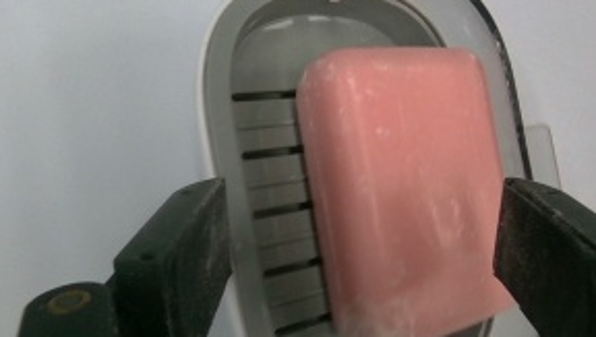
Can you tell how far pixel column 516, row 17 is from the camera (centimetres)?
Roughly 17.7 cm.
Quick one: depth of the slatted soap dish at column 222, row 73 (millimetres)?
Roughly 118 mm.
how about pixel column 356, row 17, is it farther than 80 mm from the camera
Yes.
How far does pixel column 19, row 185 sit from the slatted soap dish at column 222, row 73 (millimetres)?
Roughly 108 mm.
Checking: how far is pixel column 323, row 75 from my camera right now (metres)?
Roughly 0.134 m.
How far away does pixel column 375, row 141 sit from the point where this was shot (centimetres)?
Roughly 13.1 cm.
